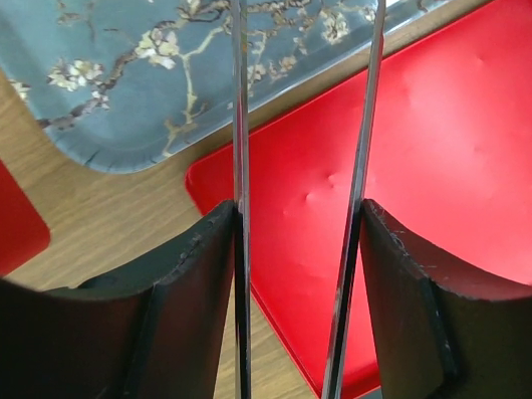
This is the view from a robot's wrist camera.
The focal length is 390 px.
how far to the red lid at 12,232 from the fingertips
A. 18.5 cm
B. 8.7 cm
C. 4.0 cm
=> A
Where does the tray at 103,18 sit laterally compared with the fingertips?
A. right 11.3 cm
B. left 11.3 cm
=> B
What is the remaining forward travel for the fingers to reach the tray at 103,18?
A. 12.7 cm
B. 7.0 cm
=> A
